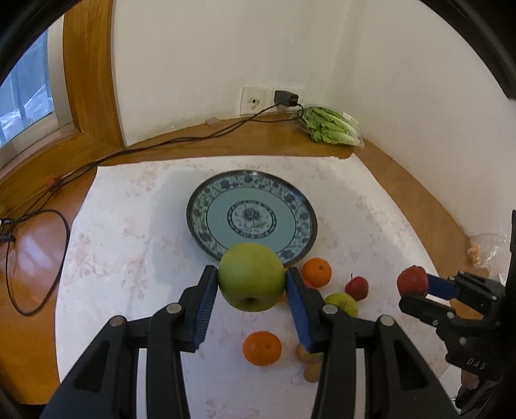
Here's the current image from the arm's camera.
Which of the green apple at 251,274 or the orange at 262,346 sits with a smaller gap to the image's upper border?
The green apple
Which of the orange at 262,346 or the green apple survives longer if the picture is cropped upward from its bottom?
The green apple
